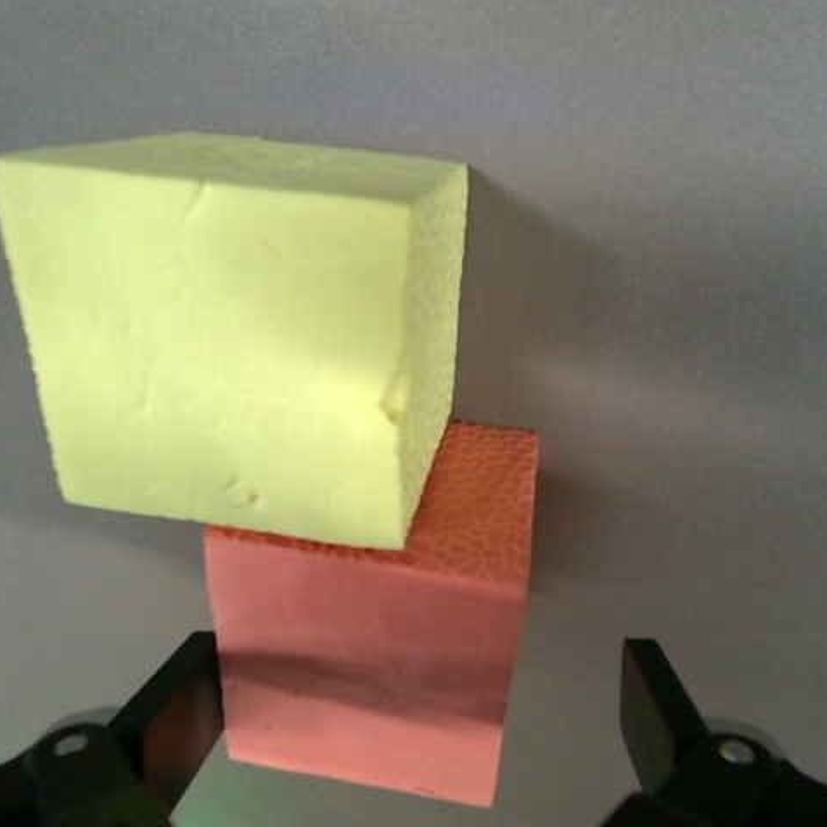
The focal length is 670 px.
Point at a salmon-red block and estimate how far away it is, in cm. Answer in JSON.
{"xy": [372, 663], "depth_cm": 12.7}
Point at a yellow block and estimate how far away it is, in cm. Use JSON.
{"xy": [237, 326], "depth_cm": 10.0}
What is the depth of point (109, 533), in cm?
19.9
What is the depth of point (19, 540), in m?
0.206
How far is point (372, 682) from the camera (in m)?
0.129
